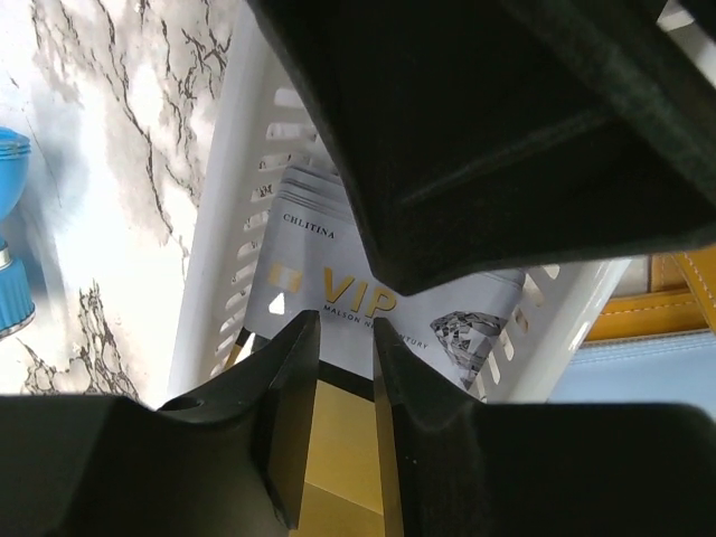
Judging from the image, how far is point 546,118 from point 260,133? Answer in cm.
8.5 centimetres
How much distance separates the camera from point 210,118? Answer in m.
0.153 metres
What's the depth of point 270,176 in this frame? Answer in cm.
13.6 centimetres
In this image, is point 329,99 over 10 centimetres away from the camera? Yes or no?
no
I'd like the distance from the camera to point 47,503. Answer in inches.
1.2 inches
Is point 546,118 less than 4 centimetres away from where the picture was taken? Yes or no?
no
